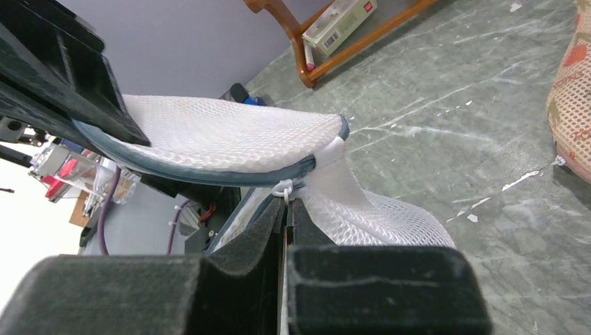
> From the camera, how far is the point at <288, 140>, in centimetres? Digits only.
16.4
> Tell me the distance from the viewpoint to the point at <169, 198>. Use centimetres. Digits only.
62.8
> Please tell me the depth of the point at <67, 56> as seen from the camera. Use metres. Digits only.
0.147
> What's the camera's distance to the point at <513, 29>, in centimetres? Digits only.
33.0
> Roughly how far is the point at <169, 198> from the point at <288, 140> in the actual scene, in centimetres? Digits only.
54.3
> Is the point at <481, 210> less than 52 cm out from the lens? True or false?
True
